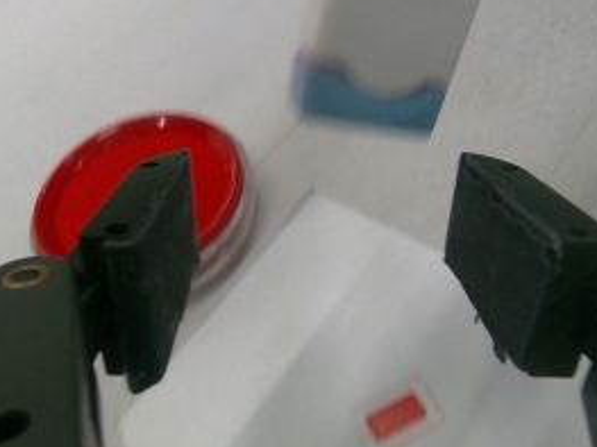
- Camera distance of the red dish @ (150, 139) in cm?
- 19 cm
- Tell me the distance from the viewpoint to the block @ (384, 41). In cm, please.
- 10 cm
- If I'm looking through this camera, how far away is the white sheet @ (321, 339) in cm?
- 15 cm
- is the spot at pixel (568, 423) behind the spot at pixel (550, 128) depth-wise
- no
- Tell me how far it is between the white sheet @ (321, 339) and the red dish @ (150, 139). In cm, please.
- 10 cm
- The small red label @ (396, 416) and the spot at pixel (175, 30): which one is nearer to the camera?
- the small red label @ (396, 416)
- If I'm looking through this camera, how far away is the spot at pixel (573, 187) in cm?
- 17 cm
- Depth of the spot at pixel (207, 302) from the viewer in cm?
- 16 cm
